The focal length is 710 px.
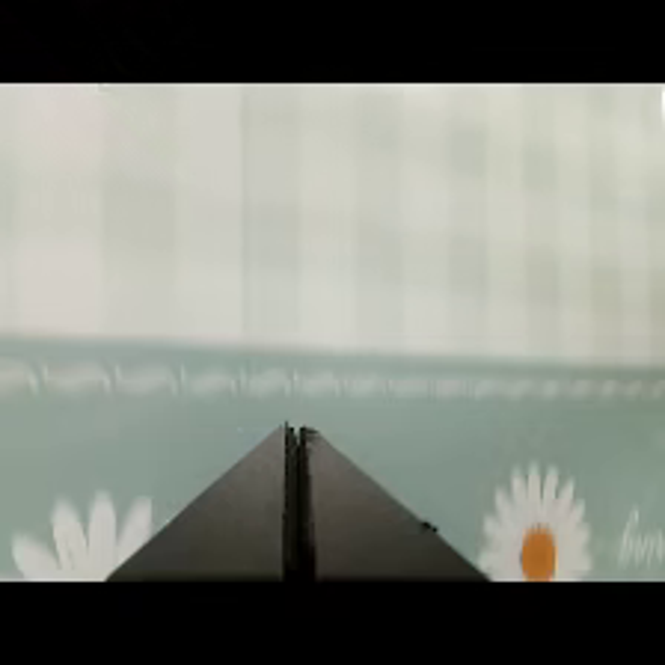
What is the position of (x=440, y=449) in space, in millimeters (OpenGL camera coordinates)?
(86, -69, -466)

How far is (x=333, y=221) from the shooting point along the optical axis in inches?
16.95

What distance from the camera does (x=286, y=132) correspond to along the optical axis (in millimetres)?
415

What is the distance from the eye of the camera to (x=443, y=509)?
46.3 cm

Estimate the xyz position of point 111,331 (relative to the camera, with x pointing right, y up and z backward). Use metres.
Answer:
(-0.098, 0.006, -0.352)

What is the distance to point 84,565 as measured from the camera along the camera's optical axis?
0.338 meters

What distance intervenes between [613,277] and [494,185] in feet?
0.486

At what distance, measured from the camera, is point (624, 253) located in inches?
23.36

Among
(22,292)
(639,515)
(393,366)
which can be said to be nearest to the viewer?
(22,292)

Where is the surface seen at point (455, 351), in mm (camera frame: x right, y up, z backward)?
(98, -5, -480)

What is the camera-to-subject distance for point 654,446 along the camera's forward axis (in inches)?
23.45

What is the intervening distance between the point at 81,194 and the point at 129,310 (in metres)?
0.061

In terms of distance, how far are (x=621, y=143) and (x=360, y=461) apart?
1.236ft

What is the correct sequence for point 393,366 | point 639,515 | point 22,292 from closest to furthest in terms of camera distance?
point 22,292 < point 393,366 < point 639,515

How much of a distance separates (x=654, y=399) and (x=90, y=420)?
47.3 centimetres

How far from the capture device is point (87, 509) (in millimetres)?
341

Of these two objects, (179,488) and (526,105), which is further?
(526,105)

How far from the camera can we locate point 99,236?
351 mm

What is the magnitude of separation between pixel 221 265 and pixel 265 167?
6.5 cm

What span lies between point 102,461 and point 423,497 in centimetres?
20.8

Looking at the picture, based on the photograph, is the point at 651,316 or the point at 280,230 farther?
the point at 651,316

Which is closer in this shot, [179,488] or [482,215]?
[179,488]

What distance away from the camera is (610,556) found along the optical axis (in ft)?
1.804
